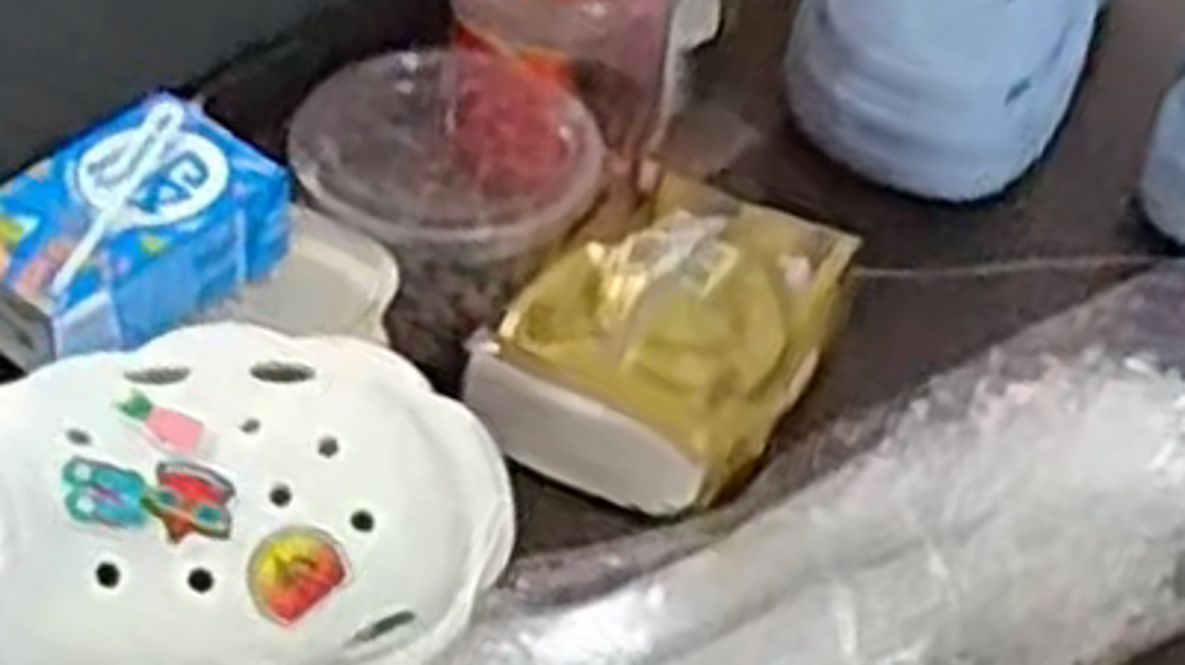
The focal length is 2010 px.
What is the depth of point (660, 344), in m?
0.71
